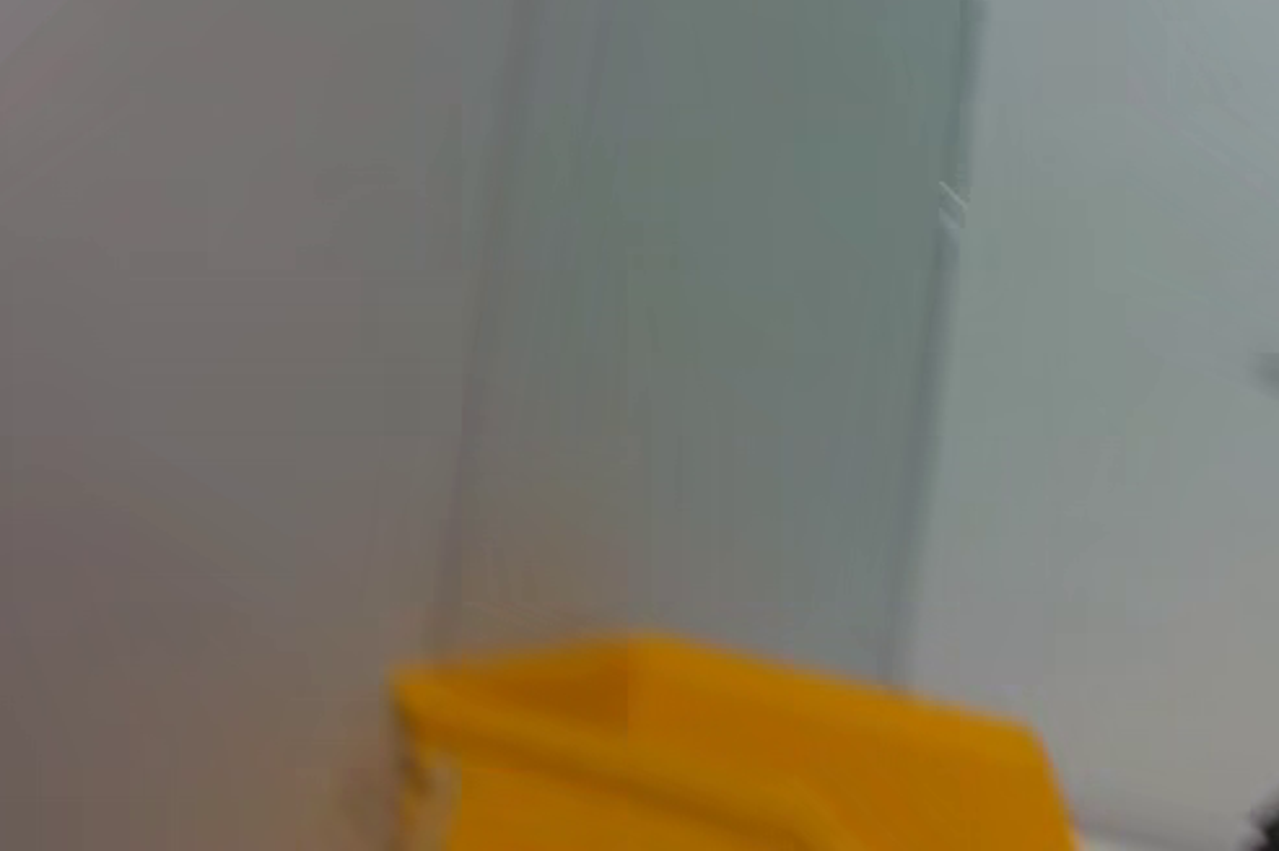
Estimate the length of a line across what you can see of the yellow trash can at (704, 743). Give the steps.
Physical size ~ 21.9 cm
Edge pixels: (408, 743), (1036, 743)
Size in pixels = 1036 - 408 = 628 px
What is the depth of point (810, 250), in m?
0.77
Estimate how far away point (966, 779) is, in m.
0.57
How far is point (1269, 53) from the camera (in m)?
0.86
